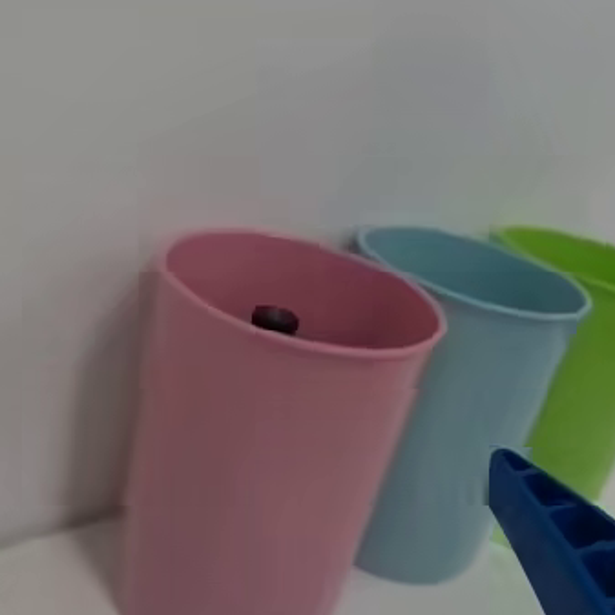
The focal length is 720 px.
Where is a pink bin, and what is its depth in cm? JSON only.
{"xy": [252, 488], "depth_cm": 36.4}
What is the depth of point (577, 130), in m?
0.639
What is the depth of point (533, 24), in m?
0.546
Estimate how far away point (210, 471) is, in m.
0.367
